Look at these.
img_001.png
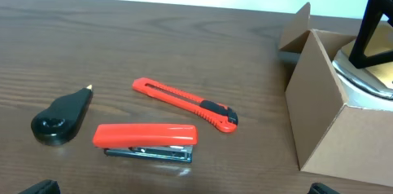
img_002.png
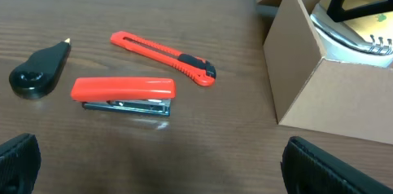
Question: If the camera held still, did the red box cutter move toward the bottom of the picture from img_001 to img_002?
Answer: no

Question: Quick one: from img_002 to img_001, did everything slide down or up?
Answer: down

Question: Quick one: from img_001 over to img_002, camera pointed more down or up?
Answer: down

